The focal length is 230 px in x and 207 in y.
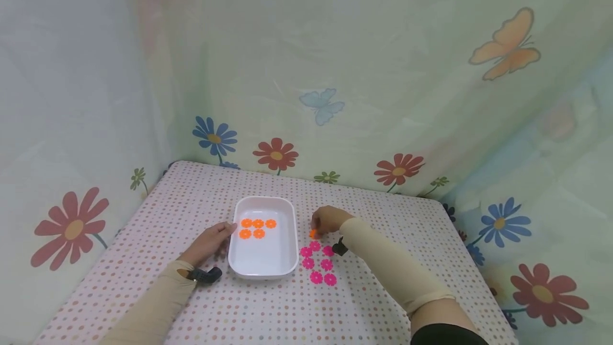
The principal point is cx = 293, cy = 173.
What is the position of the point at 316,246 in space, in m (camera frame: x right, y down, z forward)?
(0.064, 0.231, 0.647)

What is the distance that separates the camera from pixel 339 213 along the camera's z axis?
1.954 ft

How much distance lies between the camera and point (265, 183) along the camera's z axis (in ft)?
2.652

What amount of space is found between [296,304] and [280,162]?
1.544 ft

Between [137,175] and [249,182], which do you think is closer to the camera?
[137,175]

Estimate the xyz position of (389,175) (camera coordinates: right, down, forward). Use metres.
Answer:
(0.338, 0.007, 0.806)

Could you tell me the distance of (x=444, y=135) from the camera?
2.235 ft

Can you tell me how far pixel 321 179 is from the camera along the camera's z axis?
0.846 meters

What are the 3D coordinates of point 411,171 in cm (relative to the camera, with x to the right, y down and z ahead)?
(40.4, -0.8, 78.4)

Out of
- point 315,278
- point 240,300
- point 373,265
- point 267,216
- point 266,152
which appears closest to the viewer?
point 373,265

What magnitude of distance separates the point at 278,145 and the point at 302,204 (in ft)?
0.762

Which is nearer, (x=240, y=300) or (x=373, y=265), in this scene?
(x=373, y=265)

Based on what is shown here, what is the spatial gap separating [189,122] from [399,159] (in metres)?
0.694

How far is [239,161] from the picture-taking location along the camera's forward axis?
811mm

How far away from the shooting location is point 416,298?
1.178ft

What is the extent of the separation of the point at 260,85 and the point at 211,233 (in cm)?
43.1

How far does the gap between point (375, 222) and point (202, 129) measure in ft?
2.151

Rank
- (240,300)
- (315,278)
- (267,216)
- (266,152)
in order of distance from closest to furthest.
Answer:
(240,300) → (315,278) → (267,216) → (266,152)

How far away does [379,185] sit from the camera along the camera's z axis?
0.853m

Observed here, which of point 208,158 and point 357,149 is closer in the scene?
point 357,149

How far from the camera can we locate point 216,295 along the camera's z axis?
513 mm

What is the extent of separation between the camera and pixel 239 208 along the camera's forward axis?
0.679 metres

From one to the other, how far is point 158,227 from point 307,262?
0.415 meters
